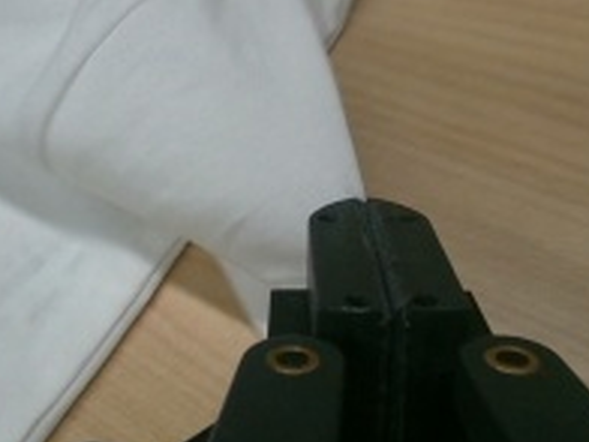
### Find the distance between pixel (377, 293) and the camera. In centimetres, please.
Close to 7.9 centimetres.

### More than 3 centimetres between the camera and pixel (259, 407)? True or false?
True.

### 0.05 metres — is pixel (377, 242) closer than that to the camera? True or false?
False.

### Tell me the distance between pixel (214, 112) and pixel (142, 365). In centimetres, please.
~5.7 centimetres

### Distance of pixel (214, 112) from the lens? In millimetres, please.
It's roughly 129 millimetres from the lens.

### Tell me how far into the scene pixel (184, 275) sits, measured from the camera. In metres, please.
0.151 metres from the camera.

